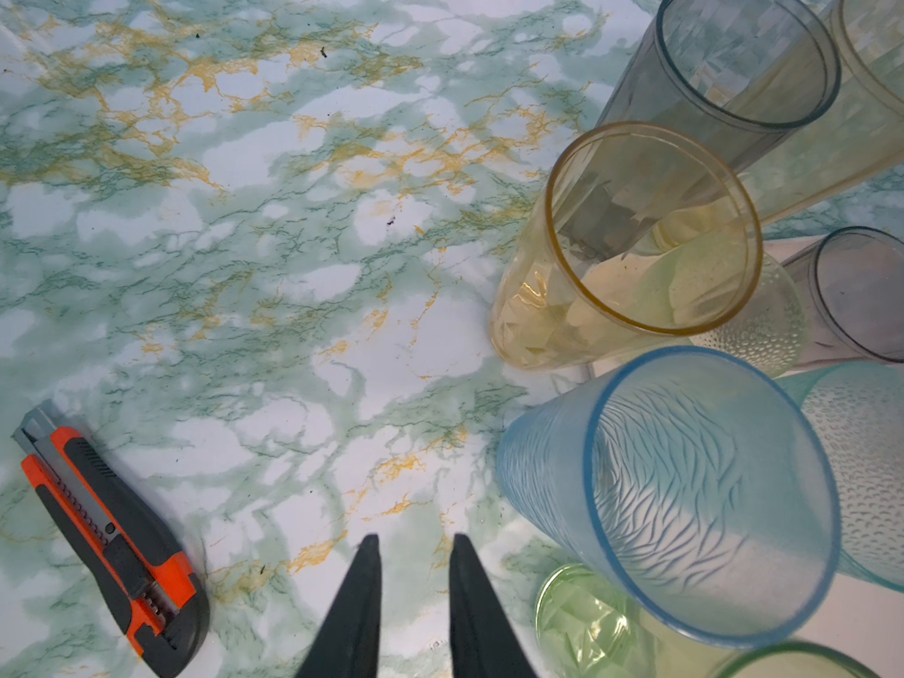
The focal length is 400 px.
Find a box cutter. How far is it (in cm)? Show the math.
Pixel: (123, 541)
Edge pixels: (39, 408), (193, 655)
Size in the image = √((193 - 39)² + (655 - 408)²) = 291 px
Real size ≈ 16.2 cm
Distance = focal length × real size / size in the image = 400 × 16.2 / 291 = 22.3 cm
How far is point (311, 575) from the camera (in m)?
0.233
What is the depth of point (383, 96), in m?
0.325
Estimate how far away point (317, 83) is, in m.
0.324
